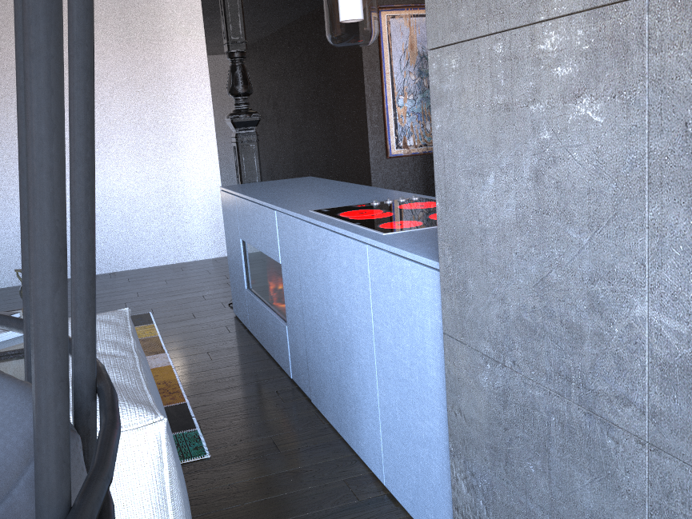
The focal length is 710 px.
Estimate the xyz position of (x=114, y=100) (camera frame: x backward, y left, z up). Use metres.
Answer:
(-6.13, 2.02, 1.39)

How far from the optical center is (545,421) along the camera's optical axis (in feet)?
4.55

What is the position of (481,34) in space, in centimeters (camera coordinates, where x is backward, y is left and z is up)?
(-140, -27, 44)

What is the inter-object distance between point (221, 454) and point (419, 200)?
1.28m

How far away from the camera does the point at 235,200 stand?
4.02 metres

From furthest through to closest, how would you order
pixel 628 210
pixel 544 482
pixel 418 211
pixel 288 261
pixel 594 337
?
pixel 288 261
pixel 418 211
pixel 544 482
pixel 594 337
pixel 628 210

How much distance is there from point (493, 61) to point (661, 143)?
0.45 metres

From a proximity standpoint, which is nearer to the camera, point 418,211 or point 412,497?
point 412,497

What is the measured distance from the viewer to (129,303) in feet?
16.9

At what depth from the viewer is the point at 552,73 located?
121 centimetres

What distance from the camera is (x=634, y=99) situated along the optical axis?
3.43 feet

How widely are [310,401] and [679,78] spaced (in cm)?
239

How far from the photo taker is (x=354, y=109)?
7.26 metres

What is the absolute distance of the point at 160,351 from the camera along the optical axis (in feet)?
12.9

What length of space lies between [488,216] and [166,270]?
16.8 ft

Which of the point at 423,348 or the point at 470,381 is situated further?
the point at 423,348

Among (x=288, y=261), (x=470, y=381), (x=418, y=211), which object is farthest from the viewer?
(x=288, y=261)

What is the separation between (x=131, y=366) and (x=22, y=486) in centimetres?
156

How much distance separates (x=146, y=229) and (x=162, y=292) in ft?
3.91

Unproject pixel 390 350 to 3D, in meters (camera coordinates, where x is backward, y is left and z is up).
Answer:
(-2.12, -0.13, -0.27)

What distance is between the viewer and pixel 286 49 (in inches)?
361

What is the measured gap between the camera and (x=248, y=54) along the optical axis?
11162mm

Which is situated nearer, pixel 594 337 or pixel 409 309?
pixel 594 337
